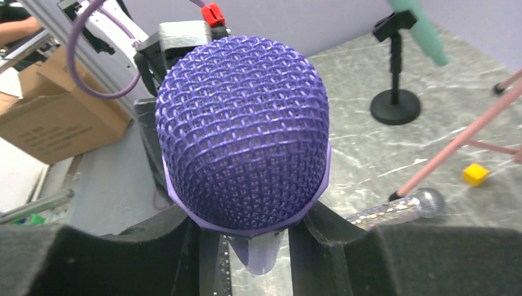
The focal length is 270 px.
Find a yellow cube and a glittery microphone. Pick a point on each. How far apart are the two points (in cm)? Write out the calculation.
Yellow cube: pixel (475, 172), depth ≈ 45.1 cm
Glittery microphone: pixel (244, 119), depth ≈ 6.9 cm
Gap across the image ≈ 36.7 cm
Depth gap = 45.1 - 6.9 = 38.2 cm
Straight-line distance = √(gap across the image² + depth gap²) = √(36.7² + 38.2²) = 53.0 cm
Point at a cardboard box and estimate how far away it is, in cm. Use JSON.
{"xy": [60, 123], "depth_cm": 86.5}
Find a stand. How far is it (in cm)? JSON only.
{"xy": [396, 104], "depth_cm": 61.1}
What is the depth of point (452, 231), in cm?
3.3
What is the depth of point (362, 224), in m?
0.452
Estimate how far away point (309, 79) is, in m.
0.077
